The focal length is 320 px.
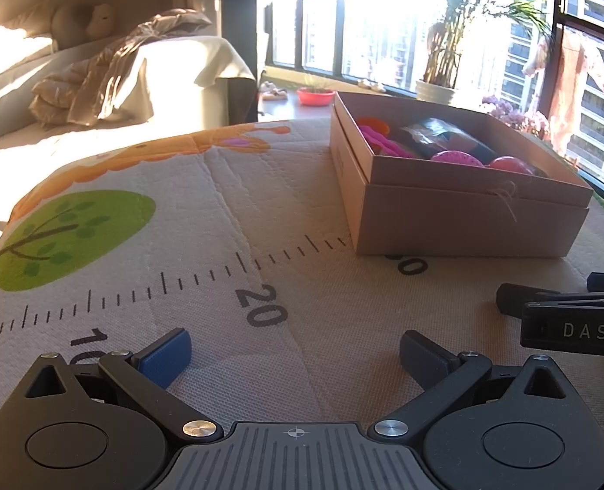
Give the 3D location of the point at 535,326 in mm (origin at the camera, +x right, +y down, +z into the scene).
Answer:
(101, 34, 111)

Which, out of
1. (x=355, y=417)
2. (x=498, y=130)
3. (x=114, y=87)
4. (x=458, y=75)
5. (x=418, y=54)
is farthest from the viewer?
(x=418, y=54)

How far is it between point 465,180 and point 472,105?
2061mm

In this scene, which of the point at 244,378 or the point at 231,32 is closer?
the point at 244,378

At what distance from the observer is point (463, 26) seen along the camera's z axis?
1488 millimetres

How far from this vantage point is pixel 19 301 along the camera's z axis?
15.4 cm

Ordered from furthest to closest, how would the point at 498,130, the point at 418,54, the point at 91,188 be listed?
the point at 418,54 → the point at 498,130 → the point at 91,188

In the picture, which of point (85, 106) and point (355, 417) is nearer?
point (355, 417)

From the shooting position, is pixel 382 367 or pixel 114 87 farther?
pixel 114 87

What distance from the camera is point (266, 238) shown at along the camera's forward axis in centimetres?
22.2

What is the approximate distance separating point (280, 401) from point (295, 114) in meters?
2.62

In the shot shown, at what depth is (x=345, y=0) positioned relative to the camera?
2520 millimetres

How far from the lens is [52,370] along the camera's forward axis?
0.226 feet

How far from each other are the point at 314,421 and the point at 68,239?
22.6cm

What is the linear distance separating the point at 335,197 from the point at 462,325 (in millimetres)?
149

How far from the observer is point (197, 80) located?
0.77 metres

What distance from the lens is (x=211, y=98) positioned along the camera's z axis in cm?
82.8

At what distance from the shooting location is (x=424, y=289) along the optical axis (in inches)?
7.36

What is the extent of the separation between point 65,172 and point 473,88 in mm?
2270

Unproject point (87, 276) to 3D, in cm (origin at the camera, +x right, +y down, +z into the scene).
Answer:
(-14.1, 2.0, 18.0)

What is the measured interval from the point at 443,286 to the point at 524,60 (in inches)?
88.46

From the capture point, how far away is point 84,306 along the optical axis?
16.0 centimetres

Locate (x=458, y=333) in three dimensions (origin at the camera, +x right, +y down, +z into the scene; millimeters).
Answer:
(86, 48, 159)
